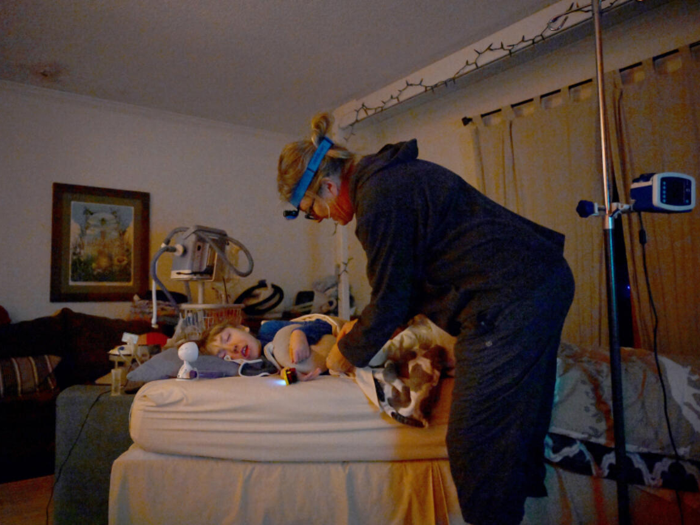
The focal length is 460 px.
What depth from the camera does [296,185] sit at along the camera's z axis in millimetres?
1325

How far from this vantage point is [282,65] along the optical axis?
2976mm

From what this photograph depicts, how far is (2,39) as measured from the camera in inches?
101

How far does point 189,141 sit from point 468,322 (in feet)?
11.0

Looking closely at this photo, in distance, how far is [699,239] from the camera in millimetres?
2152

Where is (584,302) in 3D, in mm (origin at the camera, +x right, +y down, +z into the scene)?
(1310, 222, 2549)

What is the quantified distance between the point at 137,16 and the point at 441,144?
216 centimetres

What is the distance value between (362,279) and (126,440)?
2616 mm

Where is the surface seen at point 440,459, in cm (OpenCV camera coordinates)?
(28, 61, 141)

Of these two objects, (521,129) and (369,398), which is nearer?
(369,398)

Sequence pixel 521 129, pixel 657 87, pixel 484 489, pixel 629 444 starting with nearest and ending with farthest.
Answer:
pixel 484 489
pixel 629 444
pixel 657 87
pixel 521 129

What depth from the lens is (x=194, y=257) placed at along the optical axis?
2287 millimetres

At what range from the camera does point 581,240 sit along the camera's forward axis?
2553 mm

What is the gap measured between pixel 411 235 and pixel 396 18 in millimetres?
1899

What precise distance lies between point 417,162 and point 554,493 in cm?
104

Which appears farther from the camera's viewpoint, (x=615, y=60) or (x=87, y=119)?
(x=87, y=119)

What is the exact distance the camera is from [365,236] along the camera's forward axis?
1133mm

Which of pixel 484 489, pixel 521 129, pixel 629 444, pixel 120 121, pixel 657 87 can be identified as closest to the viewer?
pixel 484 489

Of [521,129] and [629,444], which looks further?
[521,129]

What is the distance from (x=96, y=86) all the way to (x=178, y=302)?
161cm

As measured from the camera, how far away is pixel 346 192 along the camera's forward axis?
133cm

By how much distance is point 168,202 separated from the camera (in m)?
3.67

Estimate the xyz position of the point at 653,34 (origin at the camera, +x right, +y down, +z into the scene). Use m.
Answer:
(1.61, -1.21, 2.42)
